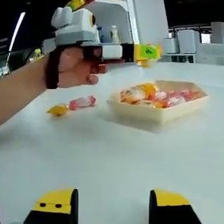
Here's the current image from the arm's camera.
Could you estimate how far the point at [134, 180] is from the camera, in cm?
Roughly 15.3 cm from the viewpoint.
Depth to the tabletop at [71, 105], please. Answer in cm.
39.1 cm or so.
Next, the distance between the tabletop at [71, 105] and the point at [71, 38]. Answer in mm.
My estimate is 182 mm.
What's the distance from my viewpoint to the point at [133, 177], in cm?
Its depth is about 15.7 cm.
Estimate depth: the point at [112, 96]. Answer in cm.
Roughly 34.1 cm.
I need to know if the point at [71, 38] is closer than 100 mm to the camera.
no
